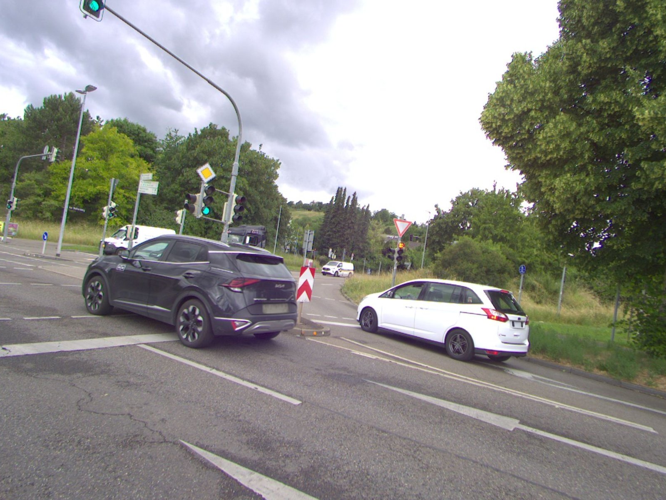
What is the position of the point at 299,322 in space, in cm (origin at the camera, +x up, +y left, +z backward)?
(-108, 52, -629)

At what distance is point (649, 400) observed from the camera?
7720 mm

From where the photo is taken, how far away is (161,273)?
670cm

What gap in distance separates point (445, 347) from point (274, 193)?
57064 mm

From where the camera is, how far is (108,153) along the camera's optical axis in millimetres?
49292

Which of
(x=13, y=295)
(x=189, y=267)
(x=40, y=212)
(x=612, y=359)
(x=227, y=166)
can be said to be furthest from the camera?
(x=227, y=166)

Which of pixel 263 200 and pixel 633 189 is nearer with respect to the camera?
pixel 633 189

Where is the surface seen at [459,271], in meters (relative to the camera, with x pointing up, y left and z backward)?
(-1.31, -8.02, -26.03)

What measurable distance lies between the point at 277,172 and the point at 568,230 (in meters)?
53.6

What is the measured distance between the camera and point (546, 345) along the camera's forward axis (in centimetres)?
1108

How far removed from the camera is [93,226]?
47150 mm

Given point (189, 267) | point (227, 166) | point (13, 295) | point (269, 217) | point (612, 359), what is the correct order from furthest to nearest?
point (269, 217) → point (227, 166) → point (612, 359) → point (13, 295) → point (189, 267)

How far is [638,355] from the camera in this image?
426 inches

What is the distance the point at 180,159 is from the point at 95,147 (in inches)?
490

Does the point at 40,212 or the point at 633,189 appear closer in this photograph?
the point at 633,189

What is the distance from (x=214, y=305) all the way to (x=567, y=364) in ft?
29.0

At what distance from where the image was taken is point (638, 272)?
12278 millimetres

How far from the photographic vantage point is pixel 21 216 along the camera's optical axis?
46.5m

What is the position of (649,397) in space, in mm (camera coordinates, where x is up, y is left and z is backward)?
(-2787, -6203, -8002)

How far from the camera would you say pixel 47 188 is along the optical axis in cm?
4420

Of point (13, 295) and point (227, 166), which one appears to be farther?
point (227, 166)

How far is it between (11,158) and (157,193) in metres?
42.1

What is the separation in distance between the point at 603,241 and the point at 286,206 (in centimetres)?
6181
